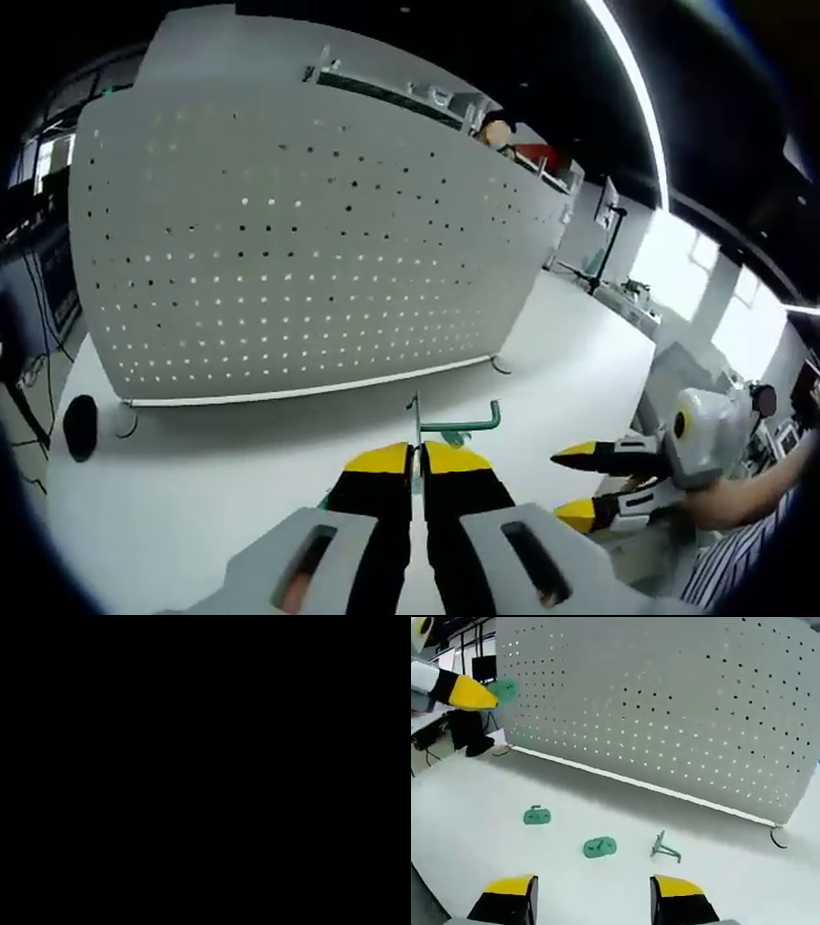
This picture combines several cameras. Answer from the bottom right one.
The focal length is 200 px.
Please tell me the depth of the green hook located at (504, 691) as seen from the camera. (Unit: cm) 16.7
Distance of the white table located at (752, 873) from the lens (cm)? 22.7
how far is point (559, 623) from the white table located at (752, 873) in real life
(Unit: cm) 53.3
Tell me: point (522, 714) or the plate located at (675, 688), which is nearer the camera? plate located at (675, 688)
